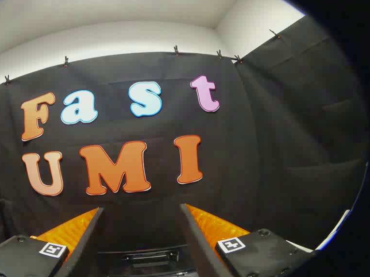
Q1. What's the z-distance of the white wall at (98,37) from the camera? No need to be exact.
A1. 35 in

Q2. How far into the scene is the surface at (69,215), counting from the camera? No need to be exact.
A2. 24 in

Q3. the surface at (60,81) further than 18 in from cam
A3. yes

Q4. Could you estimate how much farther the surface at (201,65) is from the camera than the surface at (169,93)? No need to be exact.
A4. 5 in

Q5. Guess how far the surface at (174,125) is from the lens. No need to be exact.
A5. 35 in

